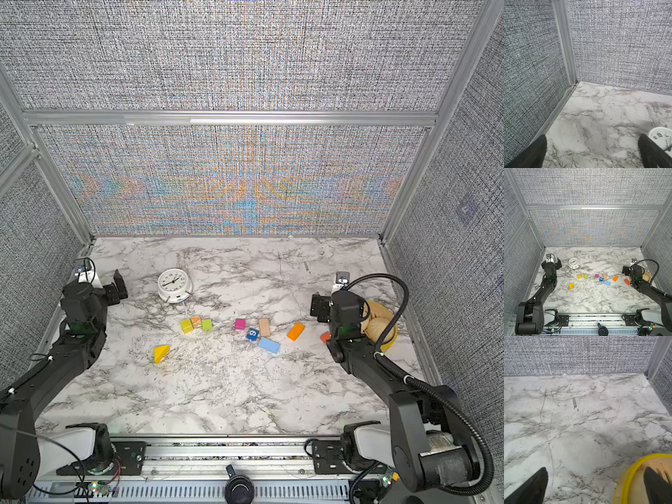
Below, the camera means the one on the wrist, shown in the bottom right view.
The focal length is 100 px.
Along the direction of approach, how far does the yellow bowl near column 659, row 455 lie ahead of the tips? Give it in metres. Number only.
0.064
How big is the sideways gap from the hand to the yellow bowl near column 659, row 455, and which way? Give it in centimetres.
right by 10.8
